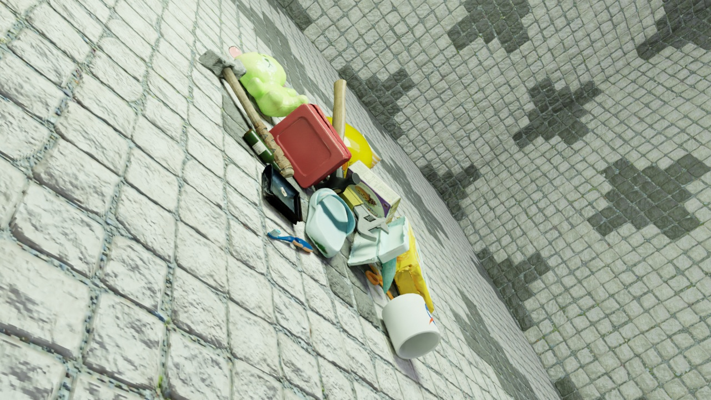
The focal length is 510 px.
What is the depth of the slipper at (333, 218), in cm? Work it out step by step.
Opposite edges: (311, 195), (350, 234)
Physical size across the line of sight ≈ 11.3 cm
Apparent size = sqrt((350 - 311)^2 + (234 - 195)^2) = 55 px
Depth = focal length * physical size / apparent size = 510 * 11.3 / 55 = 104.8 cm
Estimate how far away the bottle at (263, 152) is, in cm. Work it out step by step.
Opposite edges: (246, 131), (279, 171)
Physical size across the line of sight ≈ 10.2 cm
Apparent size = sqrt((279 - 246)^2 + (171 - 131)^2) = 52 px
Depth = focal length * physical size / apparent size = 510 * 10.2 / 52 = 100.0 cm
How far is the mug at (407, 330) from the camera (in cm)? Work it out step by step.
Opposite edges: (398, 295), (423, 355)
Physical size across the line of sight ≈ 12.8 cm
Apparent size = sqrt((423 - 398)^2 + (355 - 295)^2) = 65 px
Depth = focal length * physical size / apparent size = 510 * 12.8 / 65 = 100.4 cm
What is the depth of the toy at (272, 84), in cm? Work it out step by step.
Opposite edges: (244, 52), (288, 114)
Physical size across the line of sight ≈ 18.3 cm
Apparent size = sqrt((288 - 244)^2 + (114 - 52)^2) = 76 px
Depth = focal length * physical size / apparent size = 510 * 18.3 / 76 = 122.8 cm
